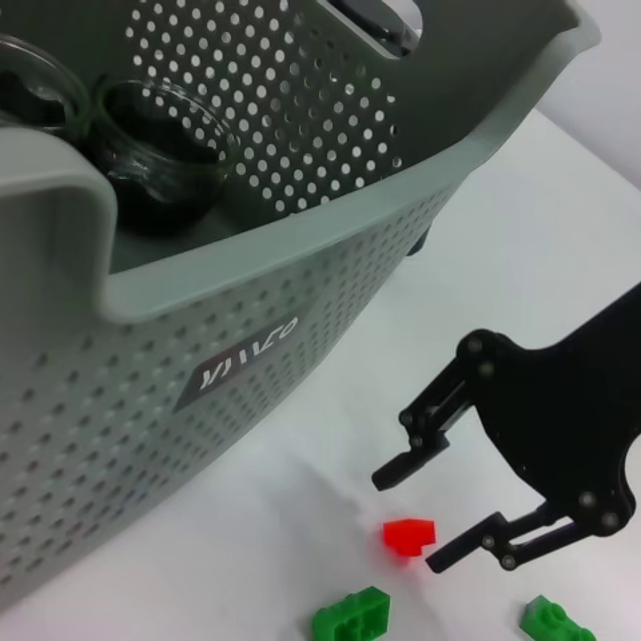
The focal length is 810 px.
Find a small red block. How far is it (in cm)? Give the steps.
Pixel: (407, 533)
Endpoints: (383, 538), (434, 538)
Size in pixels = 434 - 383 = 51 px
True size ~ 2.1 cm
Depth = focal length * true size / size in pixels = 810 * 2.1 / 51 = 33.4 cm
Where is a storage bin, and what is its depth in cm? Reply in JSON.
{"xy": [12, 401], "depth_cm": 14.7}
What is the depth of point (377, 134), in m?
0.380
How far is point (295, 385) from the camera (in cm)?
35.8
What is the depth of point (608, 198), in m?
0.780
